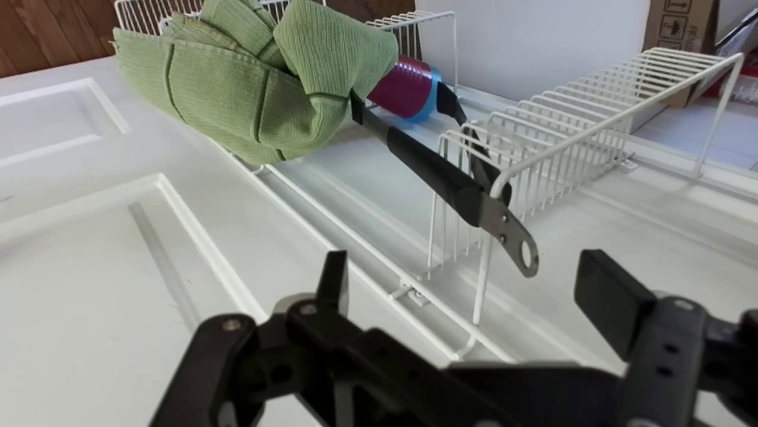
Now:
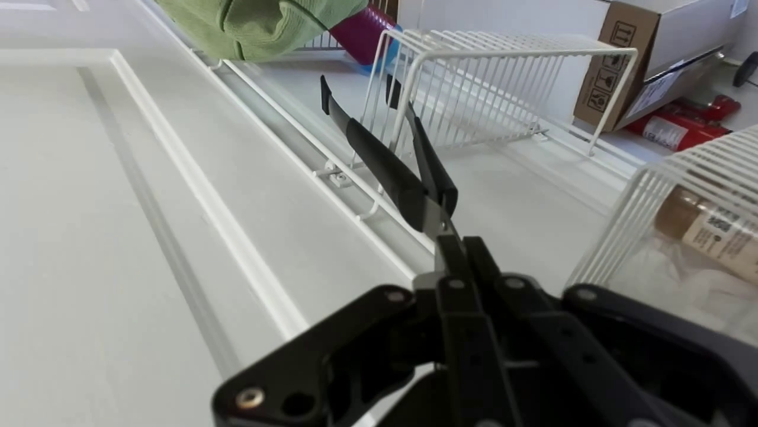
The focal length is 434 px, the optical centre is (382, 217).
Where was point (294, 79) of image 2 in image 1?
[337, 157]
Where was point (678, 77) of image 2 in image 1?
[753, 28]
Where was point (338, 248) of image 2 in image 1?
hidden
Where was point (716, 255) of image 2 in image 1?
out of view
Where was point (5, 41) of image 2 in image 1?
[57, 196]
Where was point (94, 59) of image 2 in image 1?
[141, 191]
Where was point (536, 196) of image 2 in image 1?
[653, 254]
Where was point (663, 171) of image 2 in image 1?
out of view
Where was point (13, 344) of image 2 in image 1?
out of view
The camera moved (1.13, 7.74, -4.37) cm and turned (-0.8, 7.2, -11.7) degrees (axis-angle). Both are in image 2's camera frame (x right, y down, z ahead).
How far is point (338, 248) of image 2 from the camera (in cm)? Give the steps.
Match in image 1: hidden, so can't triangulate
Depth by eye ≈ 28.5 cm
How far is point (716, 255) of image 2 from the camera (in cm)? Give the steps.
Match in image 1: out of view, so can't triangulate
Depth by eye ≈ 21.8 cm
